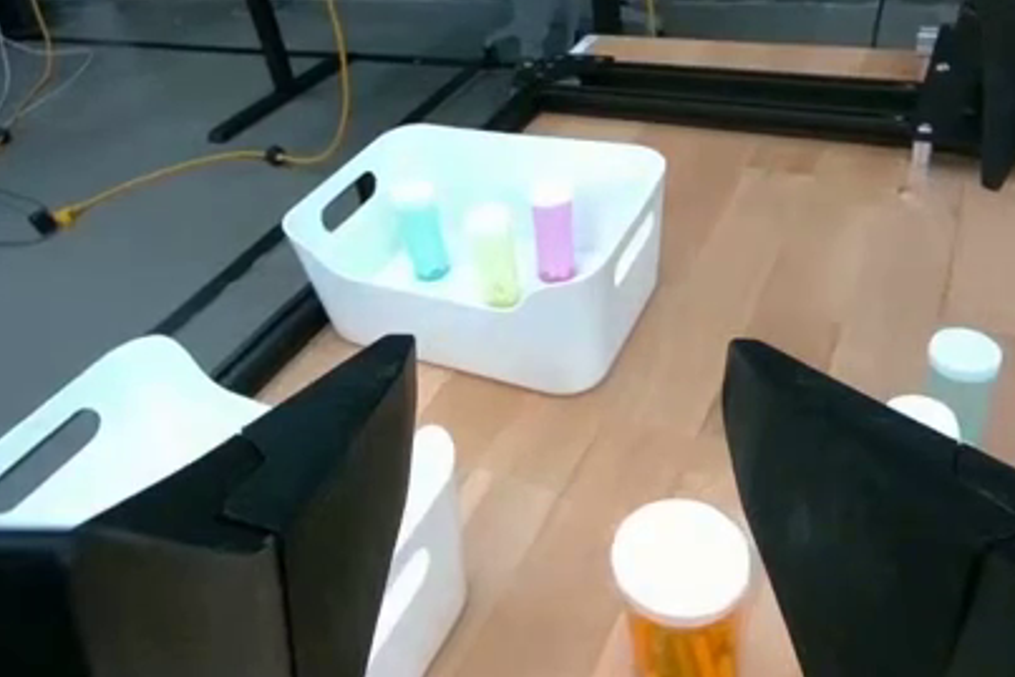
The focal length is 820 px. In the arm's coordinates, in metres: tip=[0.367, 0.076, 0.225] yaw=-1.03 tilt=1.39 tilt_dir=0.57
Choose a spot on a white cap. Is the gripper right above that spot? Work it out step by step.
White cap: at (681, 549)
Where the gripper would land: below the image
Offset right in the image ≈ 0.032 m
Offset up in the image ≈ 0.101 m
Image right, in the arm's axes = (cos(yaw), sin(yaw)) = (cos(-1.03), sin(-1.03)) = (0.515, -0.857)
Image up, in the arm's axes = (-sin(yaw), cos(yaw)) = (0.857, 0.515)
Move = offset right × image right + offset up × image up = 0.032 × (0.515, -0.857) + 0.101 × (0.857, 0.515) = (0.103, 0.025) m
New position = tip + move = (0.367, 0.076) + (0.103, 0.025) = (0.470, 0.101) m
Length of the move = √(0.103² + 0.025²) = 0.106 m
Lined up (within 0.02 m)? 0.106 ≥ 0.02, so no
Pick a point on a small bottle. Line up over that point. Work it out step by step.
Small bottle: at (489, 235)
Where the gripper would land: below the image
Offset right in the image ≈ -0.039 m
Offset up in the image ≈ 0.328 m
Image right, in the arm's axes = (cos(yaw), sin(yaw)) = (cos(-1.03), sin(-1.03)) = (0.515, -0.857)
Image up, in the arm's axes = (-sin(yaw), cos(yaw)) = (0.857, 0.515)
Move = offset right × image right + offset up × image up = -0.039 × (0.515, -0.857) + 0.328 × (0.857, 0.515) = (0.261, 0.202) m
New position = tip + move = (0.367, 0.076) + (0.261, 0.202) = (0.628, 0.278) m
Length of the move = √(0.261² + 0.202²) = 0.330 m
Lined up before moving (within 0.02 m)? 0.330 ≥ 0.02, so no
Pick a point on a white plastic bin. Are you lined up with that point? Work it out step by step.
White plastic bin: at (540, 346)
Where the gripper would land: below the image
Offset right in the image ≈ -0.015 m
Offset up in the image ≈ 0.251 m
Image right, in the arm's axes = (cos(yaw), sin(yaw)) = (cos(-1.03), sin(-1.03)) = (0.515, -0.857)
Image up, in the arm's axes = (-sin(yaw), cos(yaw)) = (0.857, 0.515)
Move = offset right × image right + offset up × image up = -0.015 × (0.515, -0.857) + 0.251 × (0.857, 0.515) = (0.207, 0.142) m
New position = tip + move = (0.367, 0.076) + (0.207, 0.142) = (0.574, 0.218) m
Length of the move = √(0.207² + 0.142²) = 0.251 m
Lined up (within 0.02 m)? 0.251 ≥ 0.02, so no
